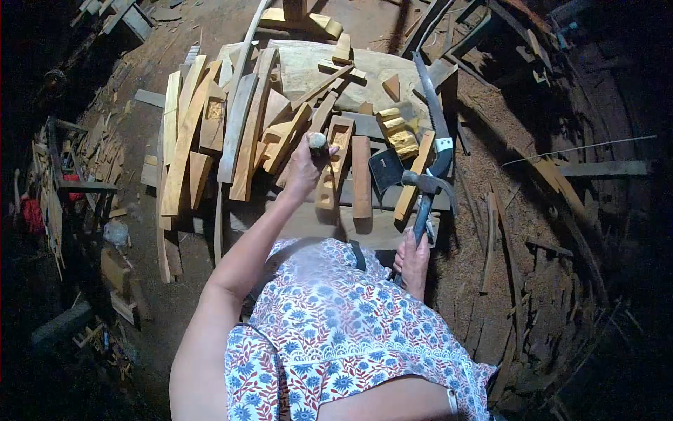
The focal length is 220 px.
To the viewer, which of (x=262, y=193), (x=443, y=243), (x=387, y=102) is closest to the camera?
(x=262, y=193)

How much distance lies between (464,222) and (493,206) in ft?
0.920

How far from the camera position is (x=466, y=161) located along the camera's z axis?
4.404 ft

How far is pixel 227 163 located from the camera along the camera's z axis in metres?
0.481

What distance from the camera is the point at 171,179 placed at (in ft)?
1.356

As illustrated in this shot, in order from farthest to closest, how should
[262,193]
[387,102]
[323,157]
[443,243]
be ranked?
[443,243]
[387,102]
[262,193]
[323,157]

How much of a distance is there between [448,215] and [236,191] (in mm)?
1370

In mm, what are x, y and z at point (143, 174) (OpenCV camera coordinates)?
(-1299, -245, 997)

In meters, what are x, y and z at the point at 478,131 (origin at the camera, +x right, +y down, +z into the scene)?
(1.124, -0.634, 1.361)

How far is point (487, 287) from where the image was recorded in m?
1.279

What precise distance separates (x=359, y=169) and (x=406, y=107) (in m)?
0.264

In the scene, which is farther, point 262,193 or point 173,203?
point 262,193

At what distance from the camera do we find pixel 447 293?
1347 millimetres

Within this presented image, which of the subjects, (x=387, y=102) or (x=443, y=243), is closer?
(x=387, y=102)

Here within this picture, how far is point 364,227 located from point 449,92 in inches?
59.24

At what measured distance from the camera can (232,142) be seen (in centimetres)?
47.5

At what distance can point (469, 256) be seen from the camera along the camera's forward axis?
4.505 ft

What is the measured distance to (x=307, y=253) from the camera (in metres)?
0.393

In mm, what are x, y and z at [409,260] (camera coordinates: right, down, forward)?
(129, 86, 361)

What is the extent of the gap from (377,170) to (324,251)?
0.299m

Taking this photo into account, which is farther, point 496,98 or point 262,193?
point 496,98

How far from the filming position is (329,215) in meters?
0.575

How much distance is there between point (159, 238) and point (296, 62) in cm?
73.6
